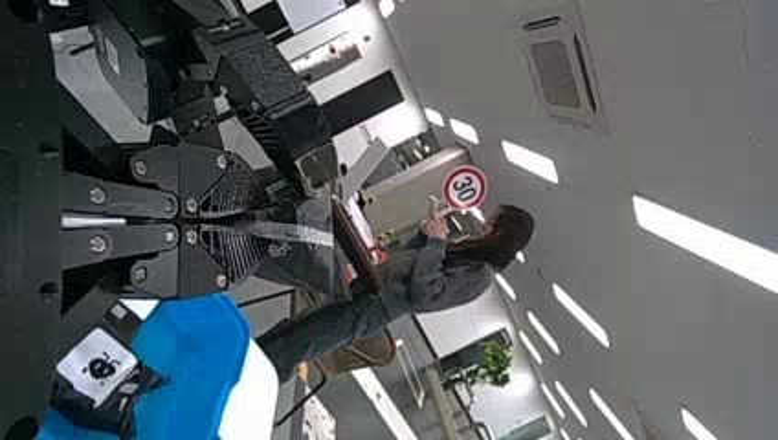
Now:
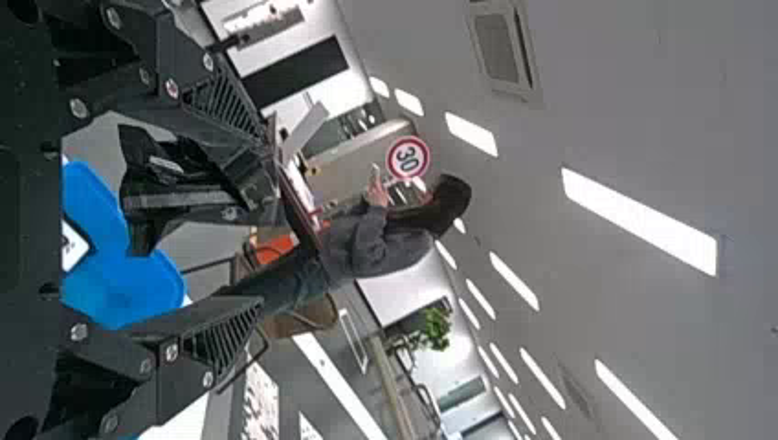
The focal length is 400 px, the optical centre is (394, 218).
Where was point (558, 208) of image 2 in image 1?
[630, 237]
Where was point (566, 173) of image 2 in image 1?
[638, 201]
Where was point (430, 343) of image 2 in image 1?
[489, 378]
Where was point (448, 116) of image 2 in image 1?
[506, 144]
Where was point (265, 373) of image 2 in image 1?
[322, 405]
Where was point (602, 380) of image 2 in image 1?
[691, 433]
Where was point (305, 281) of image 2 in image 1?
[363, 317]
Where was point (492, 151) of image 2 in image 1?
[553, 178]
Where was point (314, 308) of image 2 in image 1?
[373, 344]
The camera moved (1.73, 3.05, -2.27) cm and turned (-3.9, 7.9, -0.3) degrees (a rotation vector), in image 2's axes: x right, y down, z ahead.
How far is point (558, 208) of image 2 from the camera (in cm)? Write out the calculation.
Same point in image 1: (630, 237)
Lens distortion: small
Corrected for the turn = (630, 237) rotated by (3.9, -7.9, 0.3) degrees = (561, 210)
Disparity in x = 561 - 558 = 3 px, too small to triangulate
Depth ≈ 361.1 cm
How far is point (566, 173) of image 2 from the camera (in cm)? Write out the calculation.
Same point in image 1: (638, 201)
Lens distortion: small
Corrected for the turn = (638, 201) rotated by (3.9, -7.9, 0.3) degrees = (569, 177)
Disparity in y = 177 - 173 = 4 px, too small to triangulate
Depth ≈ 318.4 cm
